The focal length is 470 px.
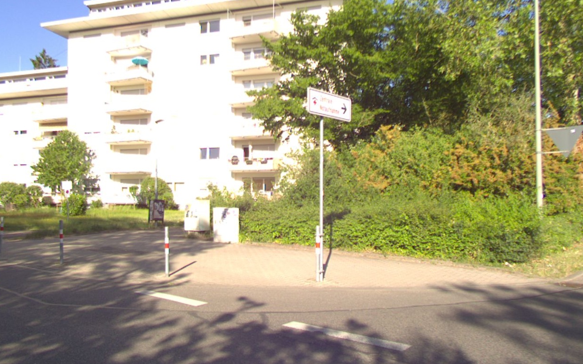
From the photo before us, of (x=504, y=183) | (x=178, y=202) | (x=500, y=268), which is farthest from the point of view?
(x=178, y=202)

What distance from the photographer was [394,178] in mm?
15764

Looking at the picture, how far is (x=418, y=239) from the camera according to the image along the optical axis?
11.5 m

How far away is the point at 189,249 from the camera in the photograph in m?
14.1

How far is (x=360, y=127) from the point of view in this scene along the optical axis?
20204 mm

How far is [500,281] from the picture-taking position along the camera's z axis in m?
9.51

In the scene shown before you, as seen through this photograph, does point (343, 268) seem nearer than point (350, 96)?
Yes

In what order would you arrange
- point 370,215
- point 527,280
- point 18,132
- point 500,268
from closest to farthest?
1. point 527,280
2. point 500,268
3. point 370,215
4. point 18,132

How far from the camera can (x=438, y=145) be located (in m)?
17.3

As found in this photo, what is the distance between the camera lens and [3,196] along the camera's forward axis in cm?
4454

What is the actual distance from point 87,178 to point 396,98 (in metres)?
31.3

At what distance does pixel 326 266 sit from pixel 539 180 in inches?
327

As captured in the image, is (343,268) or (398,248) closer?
(343,268)

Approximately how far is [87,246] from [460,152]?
12823mm

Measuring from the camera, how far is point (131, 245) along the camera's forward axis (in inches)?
593

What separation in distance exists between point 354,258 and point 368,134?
11772mm

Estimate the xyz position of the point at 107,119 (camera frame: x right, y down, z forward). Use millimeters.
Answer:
(-16949, -5686, 41895)

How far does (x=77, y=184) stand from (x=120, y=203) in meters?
4.07

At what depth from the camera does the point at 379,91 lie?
22.5 m

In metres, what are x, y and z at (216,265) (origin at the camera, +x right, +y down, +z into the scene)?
(-1.77, 1.91, 10.92)

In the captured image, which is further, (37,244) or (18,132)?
(18,132)

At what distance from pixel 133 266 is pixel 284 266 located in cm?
353

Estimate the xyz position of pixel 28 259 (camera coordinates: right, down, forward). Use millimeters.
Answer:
(-7093, 2029, 11983)
